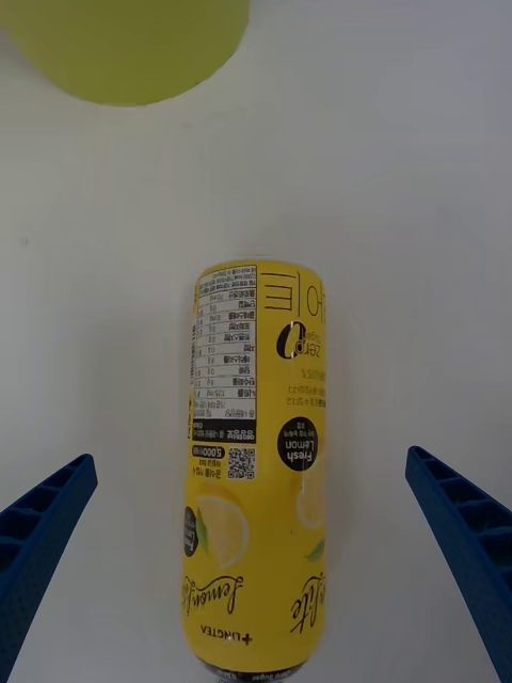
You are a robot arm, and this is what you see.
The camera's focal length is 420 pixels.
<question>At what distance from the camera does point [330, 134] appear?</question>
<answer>approx. 25.5 cm</answer>
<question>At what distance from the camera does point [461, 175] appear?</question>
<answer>approx. 24.2 cm</answer>
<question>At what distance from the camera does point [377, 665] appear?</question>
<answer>approx. 19.2 cm</answer>
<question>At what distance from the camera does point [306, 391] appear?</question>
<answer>approx. 17.7 cm</answer>
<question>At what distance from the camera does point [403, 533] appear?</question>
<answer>approx. 20.3 cm</answer>
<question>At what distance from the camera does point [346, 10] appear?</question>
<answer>approx. 27.2 cm</answer>
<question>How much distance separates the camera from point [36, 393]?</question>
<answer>approx. 23.3 cm</answer>
